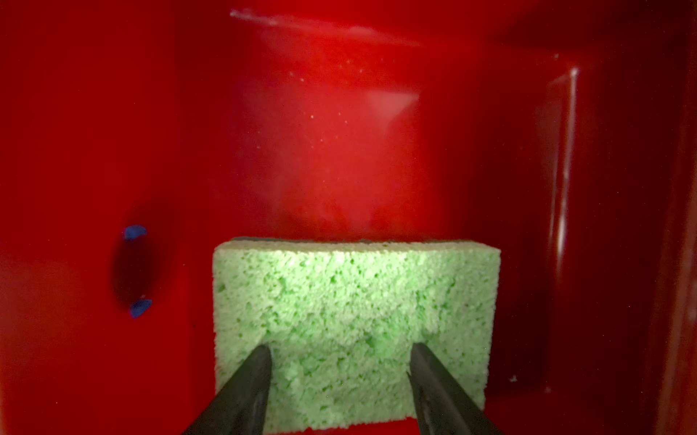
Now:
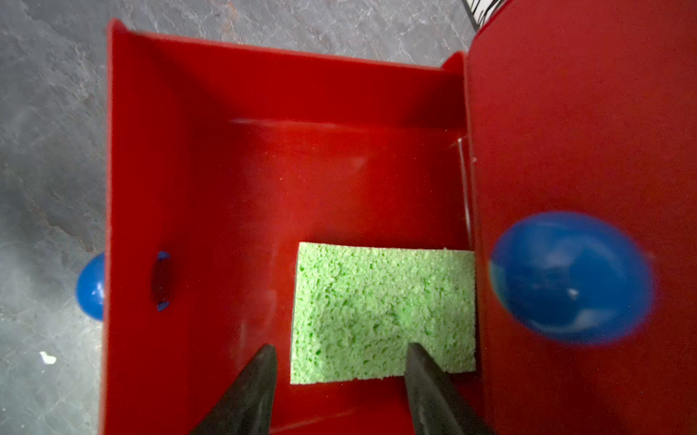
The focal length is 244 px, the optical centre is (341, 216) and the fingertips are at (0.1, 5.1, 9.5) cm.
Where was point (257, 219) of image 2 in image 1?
[257, 178]
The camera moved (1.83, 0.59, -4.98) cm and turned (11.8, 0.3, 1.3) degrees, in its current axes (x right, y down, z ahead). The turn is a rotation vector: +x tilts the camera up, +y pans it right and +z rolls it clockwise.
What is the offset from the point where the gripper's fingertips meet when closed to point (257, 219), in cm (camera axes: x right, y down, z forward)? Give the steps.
In image 1: (257, 178)
Lens distortion: small, but non-square pixels can throw off triangulation
Depth by eye ≈ 15.3 cm
Right of the camera = (x − centre x) × depth ÷ focal length = (257 − 341) × 15.3 ÷ 244 = -5.3 cm
Down from the camera = (y − centre y) × depth ÷ focal length = (219 − 216) × 15.3 ÷ 244 = 0.2 cm
Offset = (right, down, depth) − fingertips = (-5.3, 0.2, 15.3) − (0.1, 5.1, 9.5) = (-5.4, -4.9, 5.8) cm
Between the fingers? no
